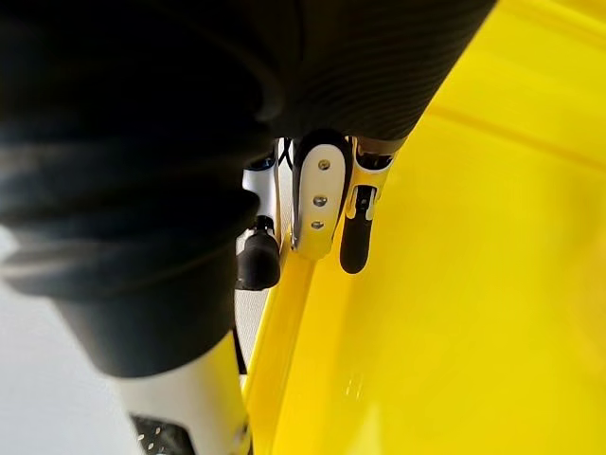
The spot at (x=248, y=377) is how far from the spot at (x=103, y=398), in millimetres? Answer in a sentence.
The actual distance between the spot at (x=103, y=398) and the spot at (x=248, y=377) is close to 102 millimetres.
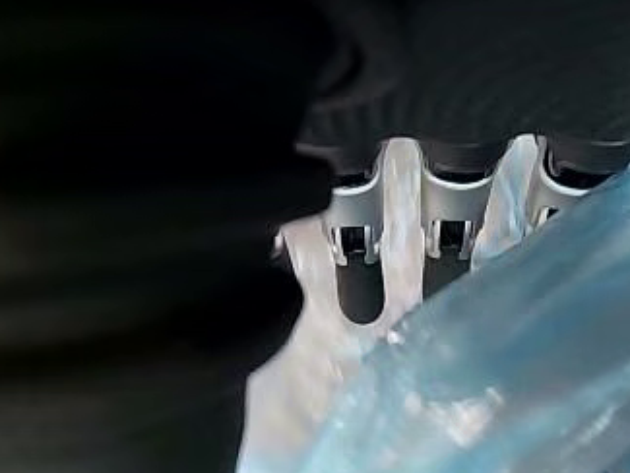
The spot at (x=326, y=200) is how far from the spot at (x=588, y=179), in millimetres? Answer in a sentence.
The actual distance between the spot at (x=588, y=179) and the spot at (x=326, y=200) is close to 80 millimetres.
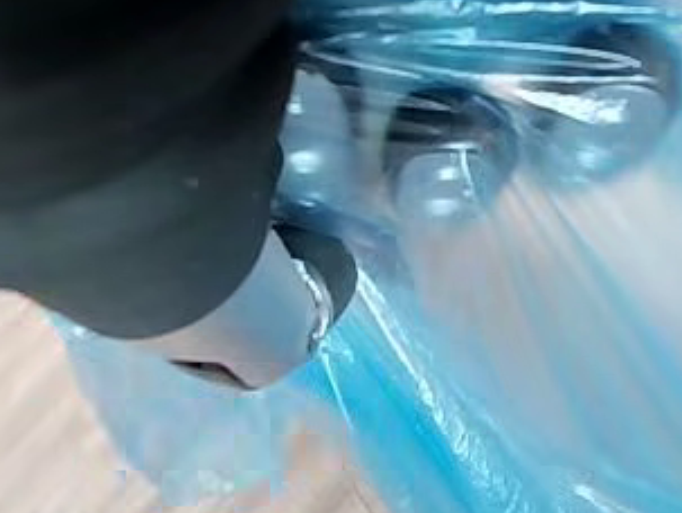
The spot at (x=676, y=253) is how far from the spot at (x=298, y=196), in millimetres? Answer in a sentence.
The actual distance between the spot at (x=298, y=196) and the spot at (x=676, y=253) is close to 109 millimetres.
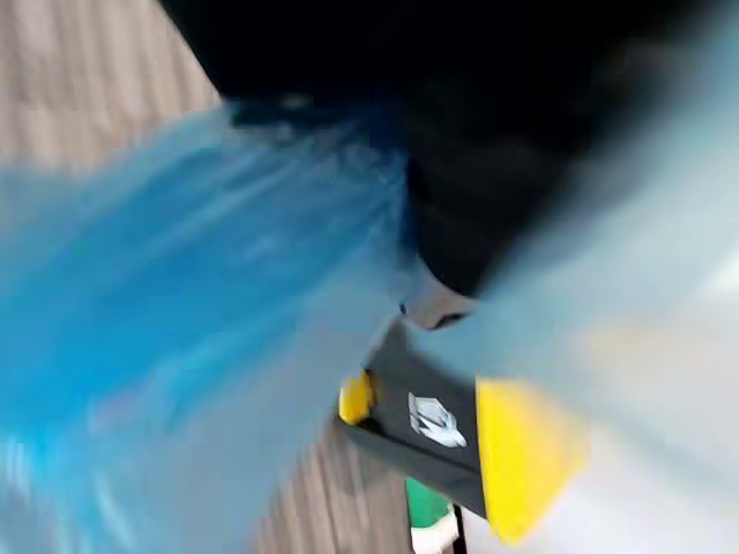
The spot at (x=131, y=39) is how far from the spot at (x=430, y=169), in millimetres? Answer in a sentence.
The actual distance between the spot at (x=430, y=169) and the spot at (x=131, y=39) is close to 687 millimetres.
